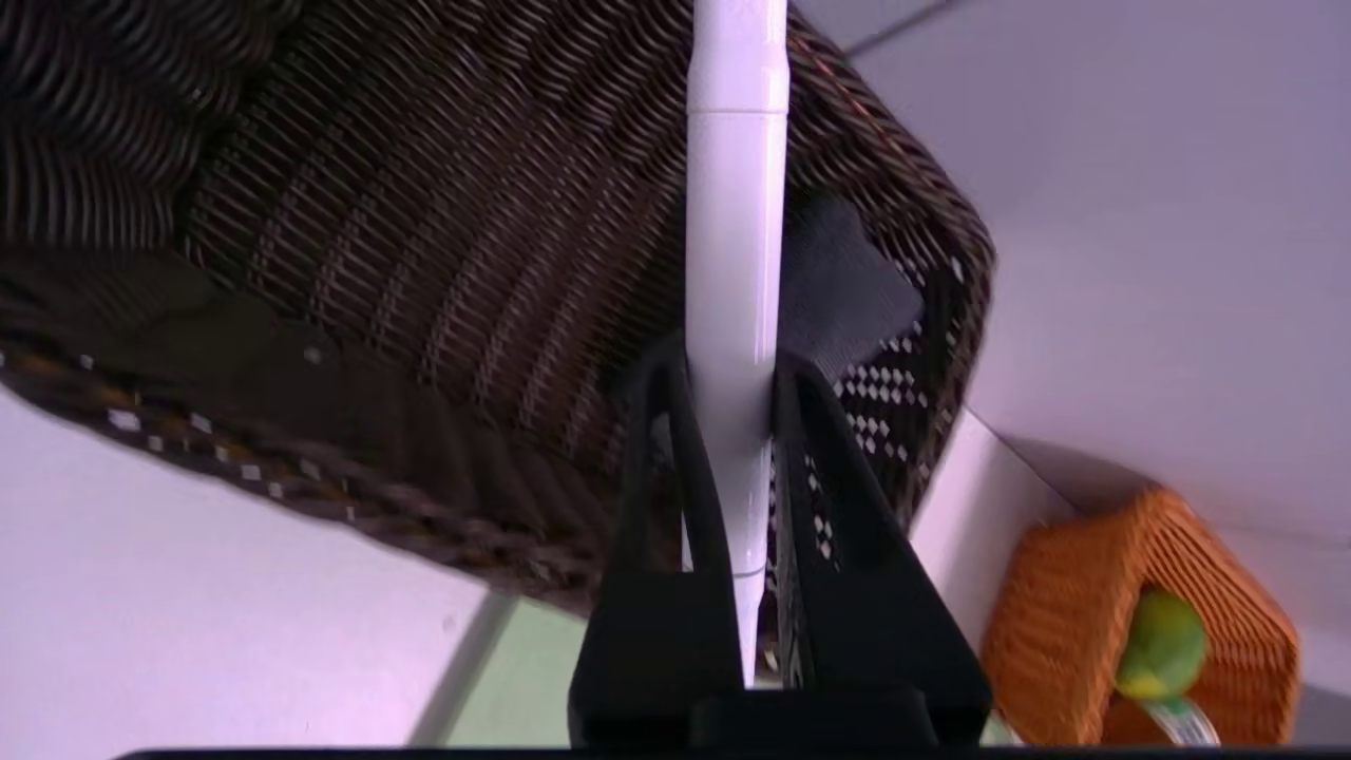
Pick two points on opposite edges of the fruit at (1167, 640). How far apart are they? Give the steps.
True size: about 7.5 cm
Opposite edges: (1150, 703), (1180, 599)
Size in pixels = sqrt((1180 - 1150)^2 + (703 - 599)^2) = 108 px
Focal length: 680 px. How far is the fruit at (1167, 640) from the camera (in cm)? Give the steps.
Depth = focal length * true size / size in pixels = 680 * 7.5 / 108 = 47.2 cm
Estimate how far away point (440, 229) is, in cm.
26.2
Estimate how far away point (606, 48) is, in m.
0.25
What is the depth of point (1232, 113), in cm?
19.6
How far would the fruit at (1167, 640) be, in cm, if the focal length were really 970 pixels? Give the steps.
Depth = focal length * true size / size in pixels = 970 * 7.5 / 108 = 67.4 cm
